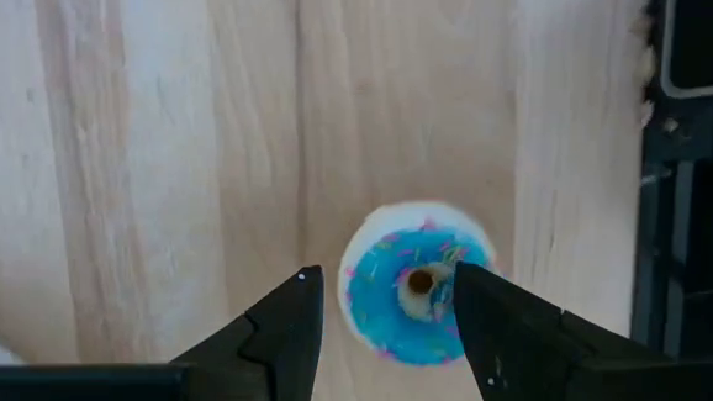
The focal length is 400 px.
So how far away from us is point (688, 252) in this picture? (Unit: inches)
Looks like 5.5 inches.

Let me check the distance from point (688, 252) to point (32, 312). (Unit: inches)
Around 8.5 inches, point to point.

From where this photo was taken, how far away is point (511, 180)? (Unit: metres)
I'd estimate 0.129 metres.

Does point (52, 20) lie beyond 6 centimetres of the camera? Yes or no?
yes

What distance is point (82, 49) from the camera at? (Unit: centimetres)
Close to 11.1 centimetres.

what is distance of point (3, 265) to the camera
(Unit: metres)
Looks like 0.115 metres.

